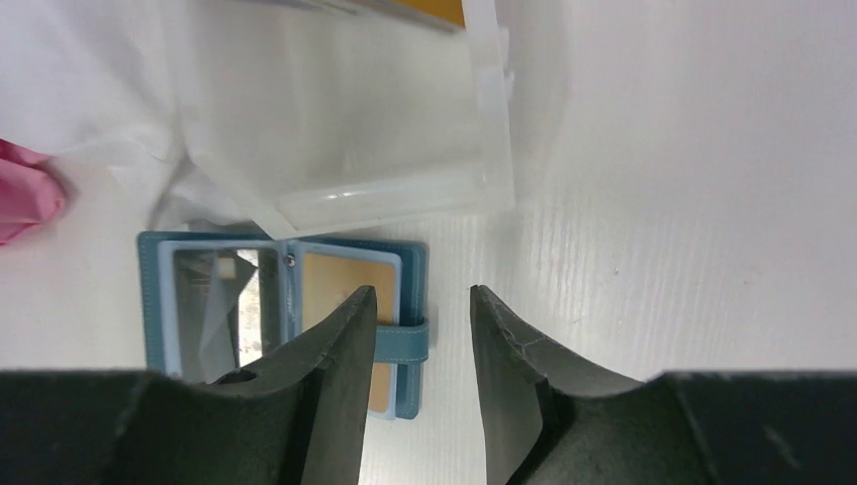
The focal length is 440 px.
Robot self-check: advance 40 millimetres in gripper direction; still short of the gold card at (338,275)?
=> Yep.
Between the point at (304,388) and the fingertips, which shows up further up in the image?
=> In the image, the fingertips appear further up.
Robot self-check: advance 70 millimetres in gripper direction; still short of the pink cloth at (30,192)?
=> Yep.
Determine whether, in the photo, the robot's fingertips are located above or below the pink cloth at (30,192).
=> In the photo, the robot's fingertips are below the pink cloth at (30,192).
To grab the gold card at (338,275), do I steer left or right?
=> I'm going with left.
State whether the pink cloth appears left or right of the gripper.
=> Going by the photo, left.
